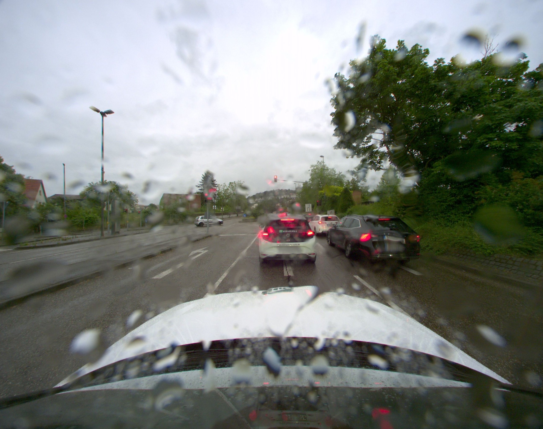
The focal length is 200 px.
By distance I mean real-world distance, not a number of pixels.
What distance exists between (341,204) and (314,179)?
2848cm

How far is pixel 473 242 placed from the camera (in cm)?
619

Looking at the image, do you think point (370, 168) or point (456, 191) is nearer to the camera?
point (456, 191)

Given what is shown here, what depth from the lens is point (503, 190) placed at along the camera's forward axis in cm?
680

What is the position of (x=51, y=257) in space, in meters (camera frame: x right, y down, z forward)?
(-8.80, 1.71, 8.00)

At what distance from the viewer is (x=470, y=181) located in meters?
8.07

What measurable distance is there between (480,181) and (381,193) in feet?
50.5

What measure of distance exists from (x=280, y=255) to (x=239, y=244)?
190 inches

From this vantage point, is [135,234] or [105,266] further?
[135,234]

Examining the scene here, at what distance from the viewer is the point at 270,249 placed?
19.2 ft

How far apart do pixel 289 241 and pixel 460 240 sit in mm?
5626

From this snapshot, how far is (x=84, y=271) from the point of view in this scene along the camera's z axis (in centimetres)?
521

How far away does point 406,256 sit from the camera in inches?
209

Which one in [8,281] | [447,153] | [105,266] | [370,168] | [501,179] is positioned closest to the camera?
[8,281]

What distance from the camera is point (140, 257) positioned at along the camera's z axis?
6.85 meters

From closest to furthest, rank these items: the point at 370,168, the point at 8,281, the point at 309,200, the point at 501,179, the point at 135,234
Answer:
the point at 8,281 → the point at 501,179 → the point at 370,168 → the point at 135,234 → the point at 309,200

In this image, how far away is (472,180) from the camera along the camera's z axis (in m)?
8.11

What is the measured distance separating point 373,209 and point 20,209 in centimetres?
4749

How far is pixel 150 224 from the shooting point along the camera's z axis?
37.3 m

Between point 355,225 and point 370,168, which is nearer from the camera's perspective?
point 355,225

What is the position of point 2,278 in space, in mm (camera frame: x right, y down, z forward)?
(-7146, 1681, 5327)

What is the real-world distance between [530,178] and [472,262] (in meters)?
3.61

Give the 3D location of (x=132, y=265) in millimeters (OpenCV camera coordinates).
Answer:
(-4429, 1600, 6292)
